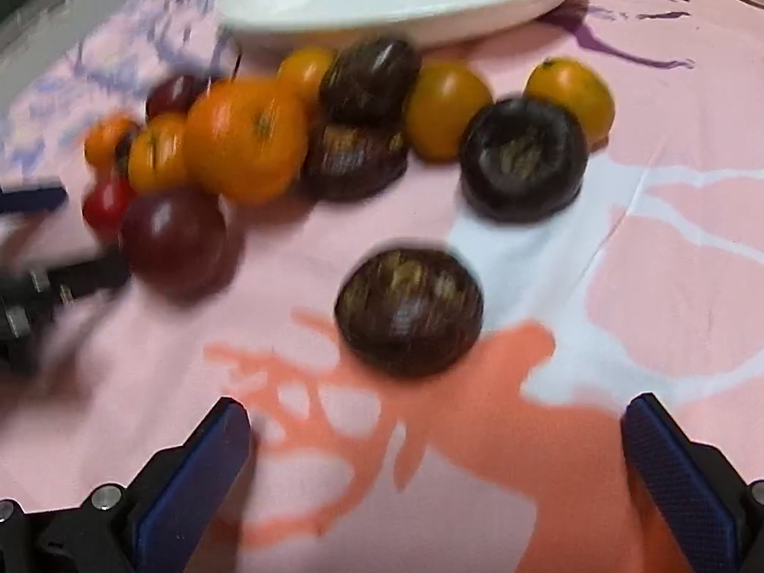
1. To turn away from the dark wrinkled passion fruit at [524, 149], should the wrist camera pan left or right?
left
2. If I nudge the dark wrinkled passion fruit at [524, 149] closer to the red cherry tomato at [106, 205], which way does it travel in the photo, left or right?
left
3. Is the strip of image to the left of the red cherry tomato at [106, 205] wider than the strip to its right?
no
